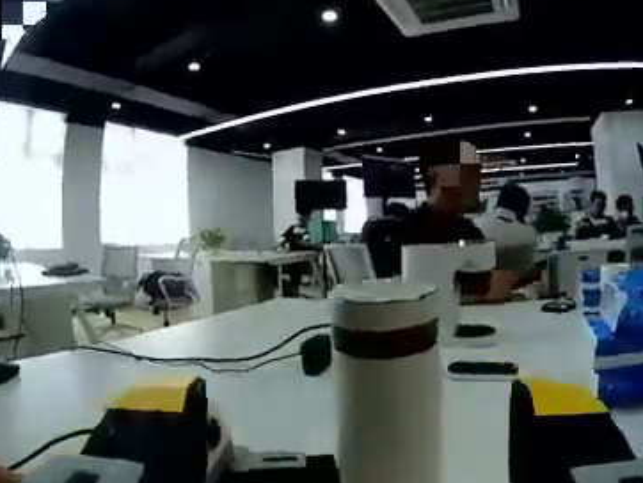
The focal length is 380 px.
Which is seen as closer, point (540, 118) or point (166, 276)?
point (166, 276)

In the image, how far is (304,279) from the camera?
187.40 inches

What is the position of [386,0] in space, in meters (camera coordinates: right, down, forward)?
(0.451, -1.775, 2.329)

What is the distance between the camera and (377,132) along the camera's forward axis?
598.4 cm

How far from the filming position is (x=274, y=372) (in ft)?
2.19

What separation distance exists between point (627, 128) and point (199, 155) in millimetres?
7303

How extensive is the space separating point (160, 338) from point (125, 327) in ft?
9.96

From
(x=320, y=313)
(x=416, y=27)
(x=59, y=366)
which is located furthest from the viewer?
(x=416, y=27)

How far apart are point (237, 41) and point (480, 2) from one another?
2468 millimetres

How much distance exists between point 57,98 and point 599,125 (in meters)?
8.15

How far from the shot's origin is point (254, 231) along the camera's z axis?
6791mm

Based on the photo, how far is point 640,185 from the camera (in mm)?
4238

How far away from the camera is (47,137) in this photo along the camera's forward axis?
3.90 meters

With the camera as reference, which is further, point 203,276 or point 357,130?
point 357,130

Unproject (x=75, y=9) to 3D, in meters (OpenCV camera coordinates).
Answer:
(-2.351, -2.056, 2.407)

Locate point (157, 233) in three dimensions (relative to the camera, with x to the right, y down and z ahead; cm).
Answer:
(-261.4, -9.4, 556.0)

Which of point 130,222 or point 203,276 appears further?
point 130,222

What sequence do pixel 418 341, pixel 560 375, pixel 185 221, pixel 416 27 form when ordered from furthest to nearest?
pixel 185 221, pixel 416 27, pixel 560 375, pixel 418 341

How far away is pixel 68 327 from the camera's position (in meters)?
2.41

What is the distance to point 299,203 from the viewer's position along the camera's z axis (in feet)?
14.97

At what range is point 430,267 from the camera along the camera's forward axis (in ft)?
2.51

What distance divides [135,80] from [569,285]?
5234 mm

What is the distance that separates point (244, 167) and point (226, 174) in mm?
388
